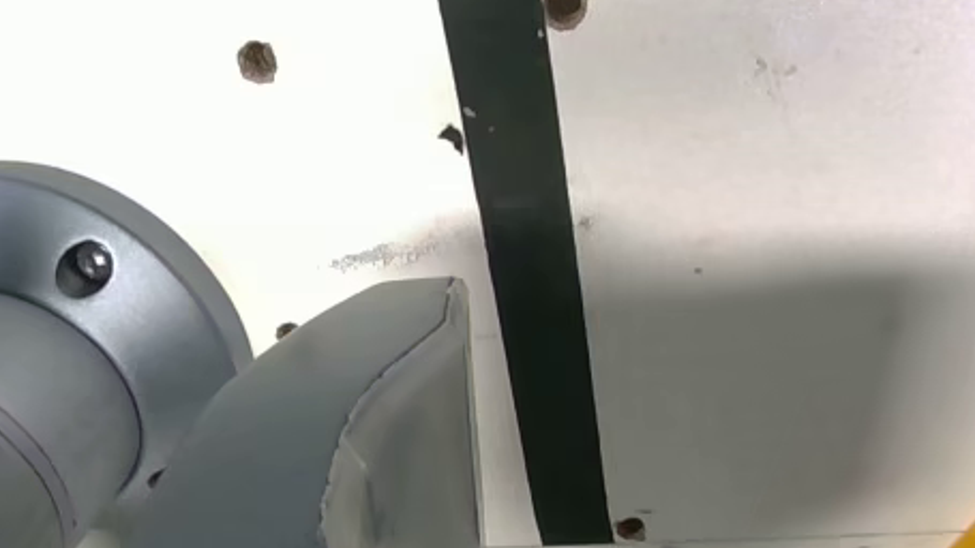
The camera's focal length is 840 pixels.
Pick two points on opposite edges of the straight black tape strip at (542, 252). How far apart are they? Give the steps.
Real size ≈ 1.9 cm
Endpoints: (489, 260), (574, 248)
Size in pixels = √((574 − 489)² + (260 − 248)²) = 86 px
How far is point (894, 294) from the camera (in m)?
0.183
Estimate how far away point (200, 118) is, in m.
0.184
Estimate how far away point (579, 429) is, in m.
0.213
